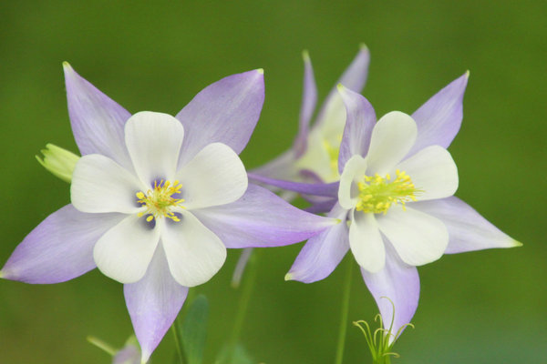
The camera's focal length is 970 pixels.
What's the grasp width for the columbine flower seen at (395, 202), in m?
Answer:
Maybe 0.067 m.
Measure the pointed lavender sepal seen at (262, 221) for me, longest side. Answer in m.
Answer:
About 0.033 m.
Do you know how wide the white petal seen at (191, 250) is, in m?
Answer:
0.015 m
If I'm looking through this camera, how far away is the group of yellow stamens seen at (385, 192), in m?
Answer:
I'd say 0.236 m.
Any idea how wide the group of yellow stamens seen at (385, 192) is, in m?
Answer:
Roughly 0.010 m.
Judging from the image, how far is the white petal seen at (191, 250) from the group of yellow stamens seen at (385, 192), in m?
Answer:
Around 0.052 m, point to point.
